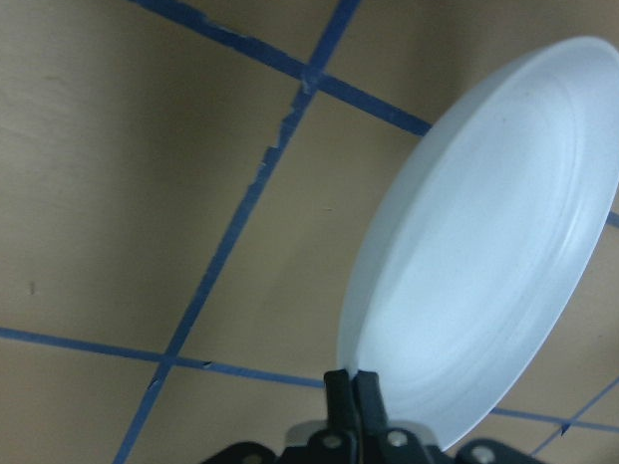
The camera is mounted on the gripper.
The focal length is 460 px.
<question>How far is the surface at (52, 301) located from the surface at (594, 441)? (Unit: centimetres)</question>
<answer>About 66.7 cm.</answer>
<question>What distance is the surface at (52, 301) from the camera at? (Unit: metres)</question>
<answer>About 0.310 m.</answer>
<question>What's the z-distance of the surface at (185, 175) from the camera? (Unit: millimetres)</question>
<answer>About 276 mm.</answer>
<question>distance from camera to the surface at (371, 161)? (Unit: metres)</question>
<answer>About 0.296 m.</answer>
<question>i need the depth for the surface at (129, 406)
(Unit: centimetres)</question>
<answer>About 38.5 cm.</answer>
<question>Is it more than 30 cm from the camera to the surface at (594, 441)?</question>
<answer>Yes.</answer>
